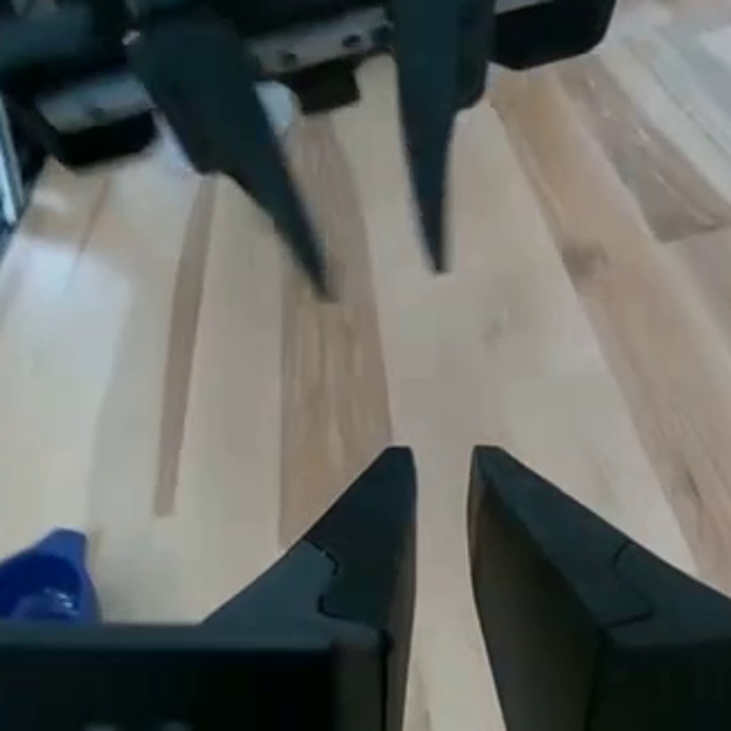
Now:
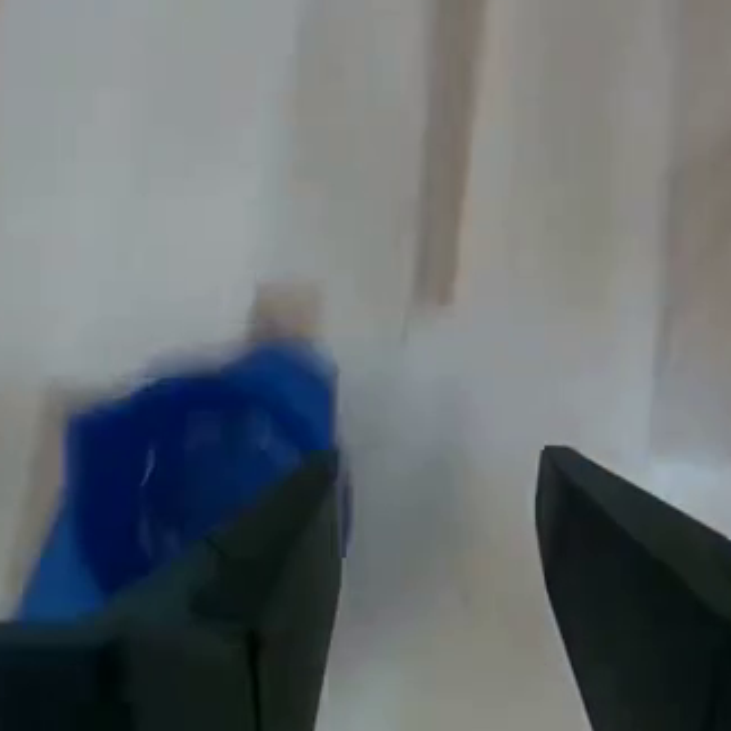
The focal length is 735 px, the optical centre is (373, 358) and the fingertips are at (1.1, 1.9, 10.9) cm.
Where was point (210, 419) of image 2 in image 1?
[29, 587]
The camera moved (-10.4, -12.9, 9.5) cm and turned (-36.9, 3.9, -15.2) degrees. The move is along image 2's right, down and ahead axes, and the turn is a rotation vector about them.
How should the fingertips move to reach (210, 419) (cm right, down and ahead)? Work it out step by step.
In image 1: (29, 587)
Lens distortion: small
Corrected for the turn = (29, 587) rotated by (36.9, -3.9, 15.2) degrees = (-41, -18)
Disparity in y = -18 − 419 = -437 px
Pixels from centre = -18 − 358 = -376 px
Depth = (focal length × move down − pixels from centre × move ahead) ÷ disparity = (735 × (-12.9) − (-376) × 9.5) ÷ (-437) = (-9481.5 − (-3572)) ÷ (-437) = -5909.5 ÷ (-437) = 13.5 cm
Right of the camera = (x − centre x) × depth ÷ focal length = (210 − 373) × 13.5 ÷ 735 = -3.0 cm
Down from the camera = (y − centre y) × depth ÷ focal length = (419 − 358) × 13.5 ÷ 735 = 1.1 cm
From the fingertips = (right, down, depth) − fingertips = (-3.0, 1.1, 13.5) − (1.1, 1.9, 10.9) = (-4.1, -0.8, 2.6) cm
If I closed now, would that point be between the fingertips? no
